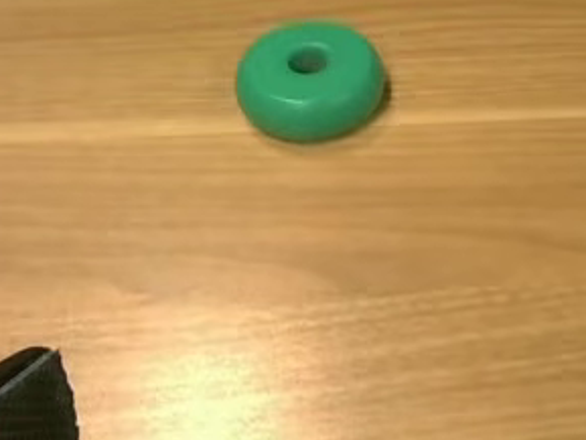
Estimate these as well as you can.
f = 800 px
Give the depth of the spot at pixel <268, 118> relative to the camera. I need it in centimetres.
I'd say 30.0 cm.
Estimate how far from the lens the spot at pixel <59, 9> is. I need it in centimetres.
I'd estimate 38.3 cm.
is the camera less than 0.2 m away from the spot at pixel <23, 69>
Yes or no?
No
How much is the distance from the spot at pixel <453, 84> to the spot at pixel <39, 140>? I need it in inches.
Best guess: 6.4 in.
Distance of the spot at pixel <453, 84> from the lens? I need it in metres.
The depth is 0.319 m.
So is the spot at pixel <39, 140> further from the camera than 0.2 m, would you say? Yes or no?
Yes
